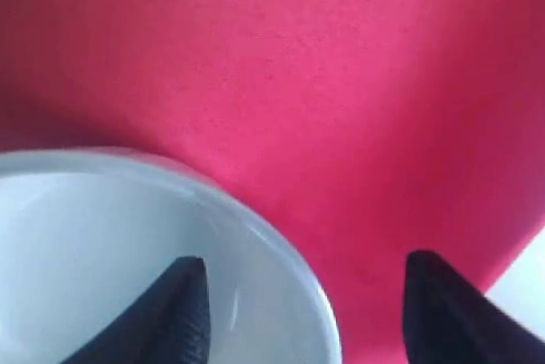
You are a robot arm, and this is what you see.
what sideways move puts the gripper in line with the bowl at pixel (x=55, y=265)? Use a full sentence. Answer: Seen from the wrist camera, the bowl at pixel (x=55, y=265) is offset from the fingertips by 7.6cm left.
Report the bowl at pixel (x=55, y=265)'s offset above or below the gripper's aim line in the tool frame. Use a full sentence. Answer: The TCP, moving up or down in the gripper frame to center on the bowl at pixel (x=55, y=265), needs to go 2.2cm down.
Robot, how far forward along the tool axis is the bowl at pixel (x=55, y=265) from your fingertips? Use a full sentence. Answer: Only counting the approach direction, the bowl at pixel (x=55, y=265) is forward of the fingertip plane by 4.7cm.
